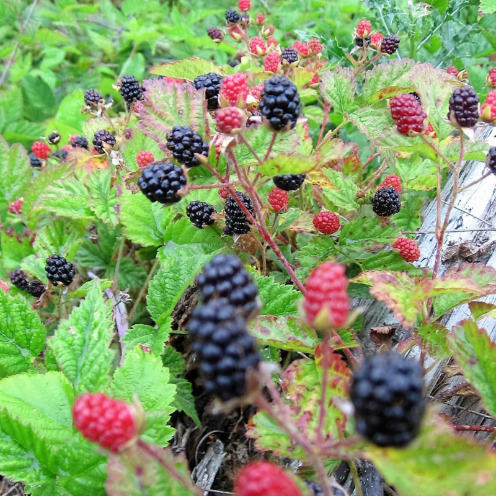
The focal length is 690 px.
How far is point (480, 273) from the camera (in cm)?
25.0
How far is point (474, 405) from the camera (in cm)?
27.3
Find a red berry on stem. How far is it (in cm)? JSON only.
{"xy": [327, 294], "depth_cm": 16.4}
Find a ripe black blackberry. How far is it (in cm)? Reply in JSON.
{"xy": [222, 349], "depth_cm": 15.5}
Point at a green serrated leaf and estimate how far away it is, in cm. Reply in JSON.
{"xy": [85, 343], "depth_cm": 25.2}
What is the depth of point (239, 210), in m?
0.272
